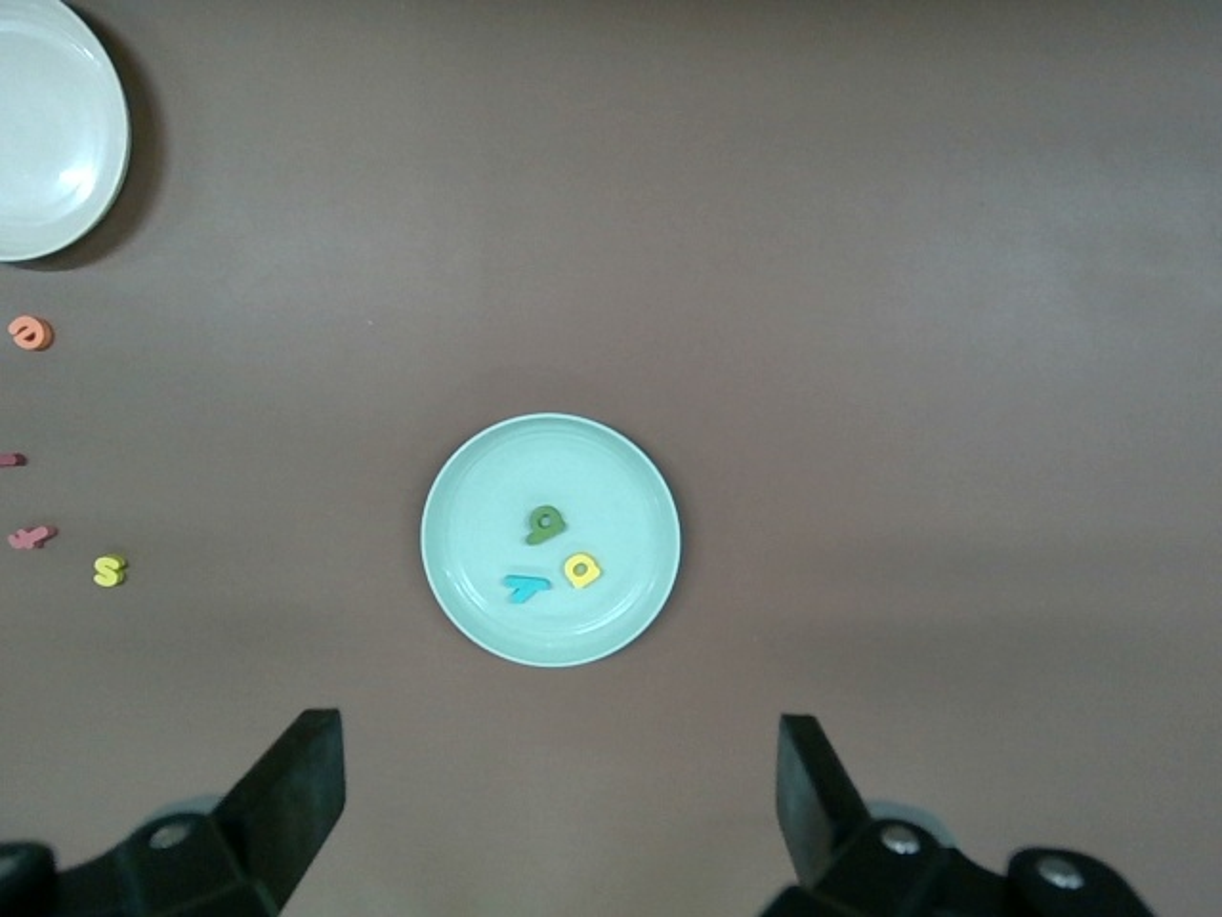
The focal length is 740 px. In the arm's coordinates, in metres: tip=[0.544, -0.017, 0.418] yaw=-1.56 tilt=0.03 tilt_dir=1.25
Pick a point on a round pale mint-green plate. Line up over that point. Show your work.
Round pale mint-green plate: at (569, 463)
Spot straight below the gripper: (613, 482)
Gap right in the picture ≈ -0.034 m
Gap up in the picture ≈ 0.014 m
Picture right, in the arm's axes = (cos(yaw), sin(yaw)) = (cos(-1.56), sin(-1.56)) = (0.011, -1.000)
Picture up, in the arm's axes = (-sin(yaw), cos(yaw)) = (1.000, 0.011)
Move = gap right · picture right + gap up · picture up = -0.034 · (0.011, -1.000) + 0.014 · (1.000, 0.011) = (0.014, 0.034) m
Goal = tip + move = (0.544, -0.017) + (0.014, 0.034) = (0.558, 0.017) m
Length of the move = √(0.014² + 0.034²) = 0.037 m
Already lined up (within 0.02 m)? 0.037 ≥ 0.02, so no
